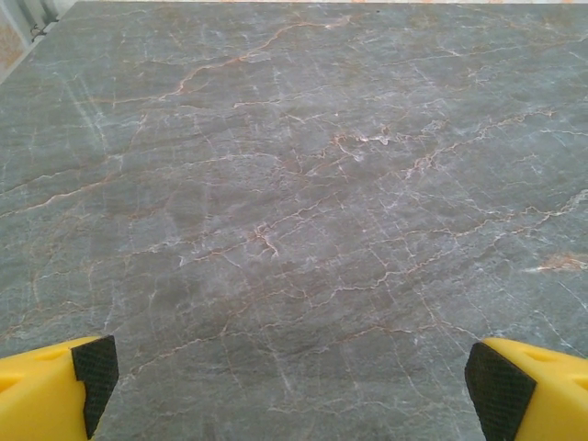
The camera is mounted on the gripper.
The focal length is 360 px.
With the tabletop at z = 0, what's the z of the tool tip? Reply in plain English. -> I'd estimate 6.5 cm.
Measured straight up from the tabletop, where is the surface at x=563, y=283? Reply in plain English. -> Its height is 0.0 cm.
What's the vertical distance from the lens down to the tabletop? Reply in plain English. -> It's 16.1 cm up.
